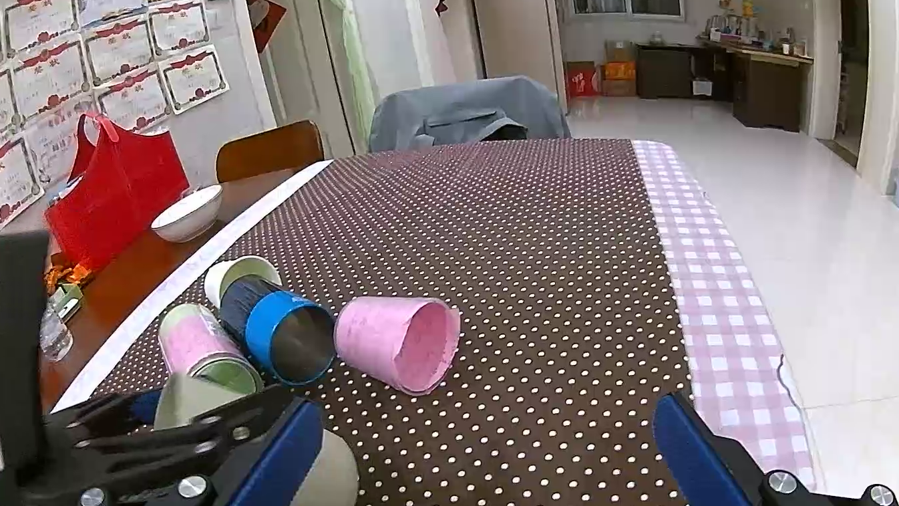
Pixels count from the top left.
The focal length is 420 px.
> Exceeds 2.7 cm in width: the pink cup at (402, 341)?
yes
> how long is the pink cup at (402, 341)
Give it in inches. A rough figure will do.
Around 3 in long.
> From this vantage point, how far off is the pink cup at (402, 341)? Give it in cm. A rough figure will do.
Looks like 26 cm.
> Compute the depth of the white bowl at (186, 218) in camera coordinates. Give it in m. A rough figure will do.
I'd say 0.61 m.
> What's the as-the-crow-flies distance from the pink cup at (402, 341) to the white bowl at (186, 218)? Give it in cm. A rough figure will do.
Somewhere around 63 cm.
